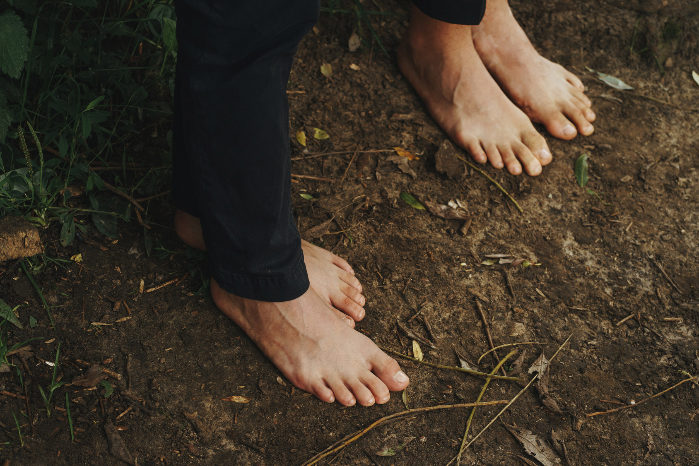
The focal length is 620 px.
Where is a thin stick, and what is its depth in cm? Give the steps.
Position in the image: (450, 367)
Edges: (377, 346), (523, 380)
Apparent span = √((523 − 377)² + (380 − 346)²) = 150 px
Real span ≈ 14.9 cm
Depth = focal length × real span ÷ apparent span = 620 × 14.9 ÷ 150 = 61.6 cm
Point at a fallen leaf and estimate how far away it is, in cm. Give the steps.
Position in the image: (446, 212)
Edges: (422, 202), (472, 218)
Apparent span = √((472 − 422)² + (218 − 202)²) = 52 px
Real span ≈ 6.3 cm
Depth = focal length × real span ÷ apparent span = 620 × 6.3 ÷ 52 = 75.1 cm
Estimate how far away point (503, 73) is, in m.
0.859
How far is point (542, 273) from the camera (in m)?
0.707
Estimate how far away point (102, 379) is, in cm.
56.2
